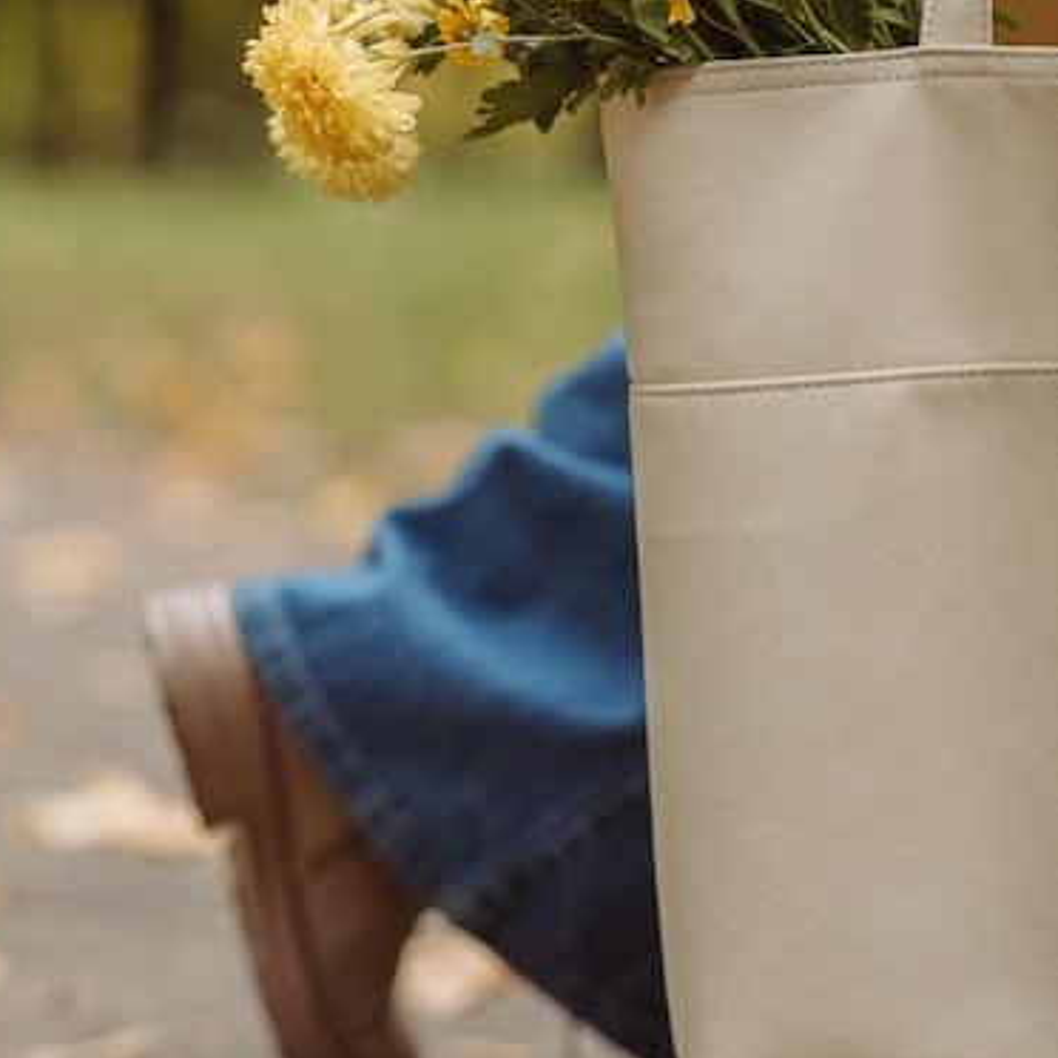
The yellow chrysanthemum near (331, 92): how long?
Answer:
It's about 0.3 feet long.
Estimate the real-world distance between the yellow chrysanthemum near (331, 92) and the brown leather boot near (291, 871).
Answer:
Approximately 2.1 feet.
